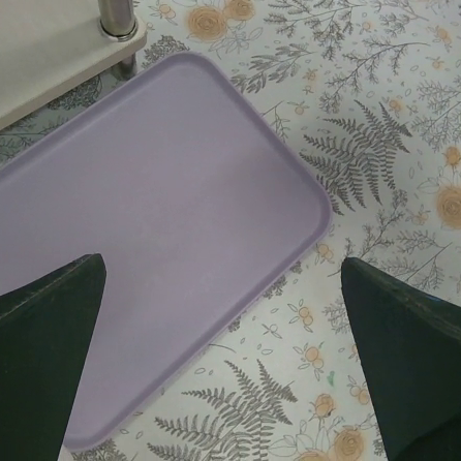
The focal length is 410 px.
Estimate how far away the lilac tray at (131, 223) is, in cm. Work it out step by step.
Actual size ≈ 22.3 cm
Opposite edges: (35, 143), (214, 337)
Apparent size = sqrt((214 - 35)^2 + (337 - 143)^2) = 264 px
Depth = focal length * actual size / apparent size = 410 * 22.3 / 264 = 34.6 cm
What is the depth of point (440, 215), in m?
0.409
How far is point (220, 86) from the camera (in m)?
0.390
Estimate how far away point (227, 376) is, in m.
0.340
